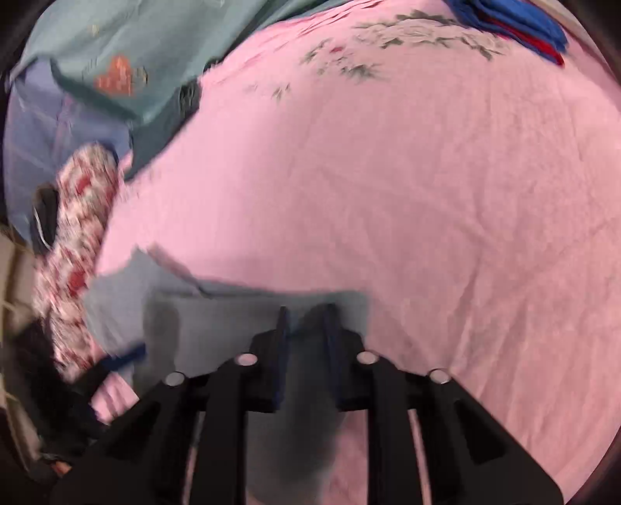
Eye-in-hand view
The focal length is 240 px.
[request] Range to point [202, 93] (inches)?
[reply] It's about 15.7 in away.
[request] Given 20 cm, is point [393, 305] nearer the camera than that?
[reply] yes
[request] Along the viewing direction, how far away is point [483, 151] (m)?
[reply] I'd estimate 0.118 m.
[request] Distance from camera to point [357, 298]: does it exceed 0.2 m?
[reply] no
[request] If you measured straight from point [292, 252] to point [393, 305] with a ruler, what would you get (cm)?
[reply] Around 7.6 cm, point to point.
